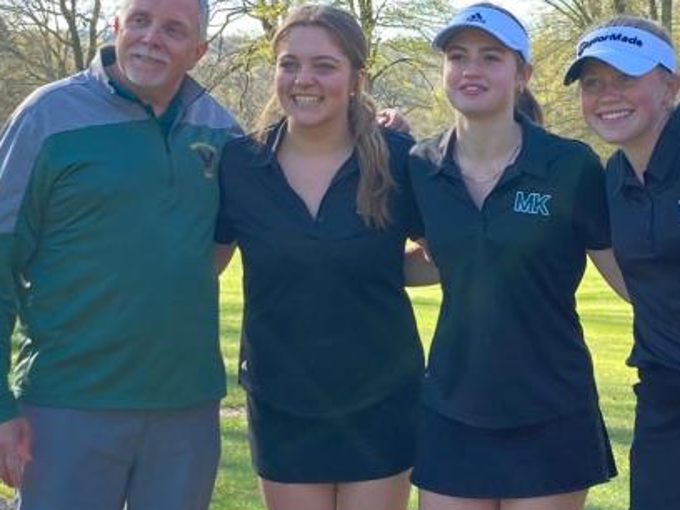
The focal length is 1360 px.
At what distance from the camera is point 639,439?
362cm

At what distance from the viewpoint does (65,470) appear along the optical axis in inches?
154

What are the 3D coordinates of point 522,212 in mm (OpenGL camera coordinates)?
(503, 117, -3726)

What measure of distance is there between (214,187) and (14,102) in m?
57.5

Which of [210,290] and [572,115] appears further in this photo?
[572,115]

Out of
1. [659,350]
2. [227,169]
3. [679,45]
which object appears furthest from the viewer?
[679,45]

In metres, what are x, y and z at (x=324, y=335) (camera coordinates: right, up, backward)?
(-0.04, -0.23, -3.99)

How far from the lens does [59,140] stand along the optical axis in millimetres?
3927

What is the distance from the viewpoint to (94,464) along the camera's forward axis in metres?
3.93

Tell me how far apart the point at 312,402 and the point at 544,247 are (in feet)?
2.75

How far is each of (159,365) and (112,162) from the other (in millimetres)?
594

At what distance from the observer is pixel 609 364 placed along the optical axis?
46.4 ft

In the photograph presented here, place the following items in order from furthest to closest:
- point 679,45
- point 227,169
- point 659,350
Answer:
1. point 679,45
2. point 227,169
3. point 659,350

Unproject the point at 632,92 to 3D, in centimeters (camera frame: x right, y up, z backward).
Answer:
(80, 44, -366)

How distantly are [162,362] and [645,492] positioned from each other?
1.41 m

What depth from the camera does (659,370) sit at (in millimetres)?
3504

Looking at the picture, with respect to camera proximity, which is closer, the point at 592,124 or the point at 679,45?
the point at 592,124

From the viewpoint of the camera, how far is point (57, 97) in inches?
158

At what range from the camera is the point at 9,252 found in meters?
3.93

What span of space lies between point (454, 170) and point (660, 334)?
2.56 feet

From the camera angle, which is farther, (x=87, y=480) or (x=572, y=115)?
(x=572, y=115)

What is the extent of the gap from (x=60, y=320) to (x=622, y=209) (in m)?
1.61

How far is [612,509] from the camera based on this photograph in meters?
8.20
